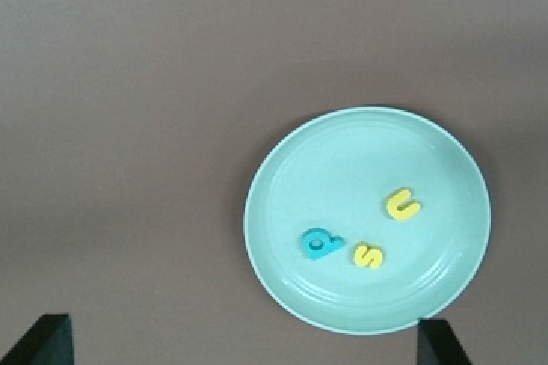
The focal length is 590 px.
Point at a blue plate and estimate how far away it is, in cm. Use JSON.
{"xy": [323, 187], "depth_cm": 48.3}
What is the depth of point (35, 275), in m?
0.510
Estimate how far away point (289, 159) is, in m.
0.474
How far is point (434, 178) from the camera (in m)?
0.478
